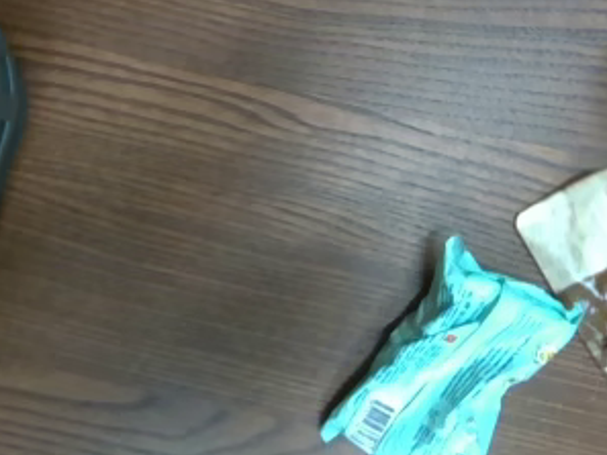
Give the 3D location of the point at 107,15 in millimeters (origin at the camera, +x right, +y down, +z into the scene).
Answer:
(-94, -102, 324)

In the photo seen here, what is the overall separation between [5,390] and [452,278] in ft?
0.768

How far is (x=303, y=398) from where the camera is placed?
13.41 inches

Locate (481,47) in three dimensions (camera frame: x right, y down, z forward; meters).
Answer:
(0.087, -0.087, 0.323)

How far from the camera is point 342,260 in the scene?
333mm

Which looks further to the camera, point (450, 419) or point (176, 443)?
point (176, 443)

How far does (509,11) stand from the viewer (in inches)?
12.64

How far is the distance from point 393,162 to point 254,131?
2.75 inches

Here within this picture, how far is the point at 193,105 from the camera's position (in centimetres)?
32.7

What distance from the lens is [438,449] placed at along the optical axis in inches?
12.41

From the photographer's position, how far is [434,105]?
32.6cm

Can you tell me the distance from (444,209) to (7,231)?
219 mm

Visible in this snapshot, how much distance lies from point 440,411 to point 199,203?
15.5 cm

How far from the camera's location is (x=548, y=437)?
1.118ft

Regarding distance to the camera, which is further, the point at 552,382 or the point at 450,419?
the point at 552,382

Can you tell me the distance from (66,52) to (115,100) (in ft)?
0.108

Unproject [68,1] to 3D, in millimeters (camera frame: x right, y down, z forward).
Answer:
(-113, -109, 324)

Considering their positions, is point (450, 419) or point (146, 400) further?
point (146, 400)

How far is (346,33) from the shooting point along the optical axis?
0.323 meters

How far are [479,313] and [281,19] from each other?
16.8 cm

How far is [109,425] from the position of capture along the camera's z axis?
1.126ft
